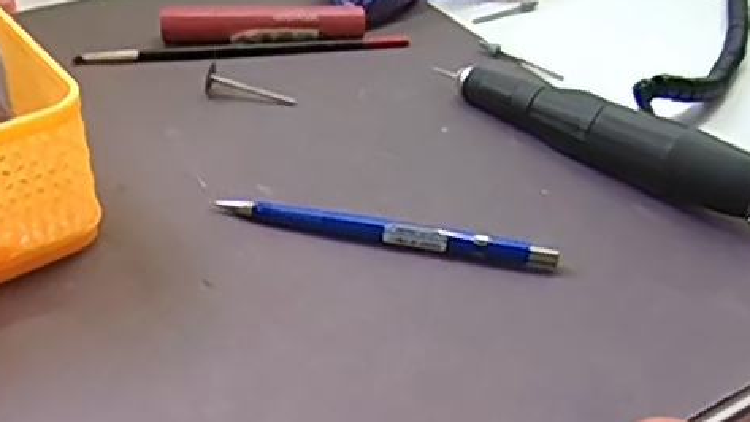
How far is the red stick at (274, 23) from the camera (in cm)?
46.3
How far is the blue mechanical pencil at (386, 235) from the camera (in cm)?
35.1
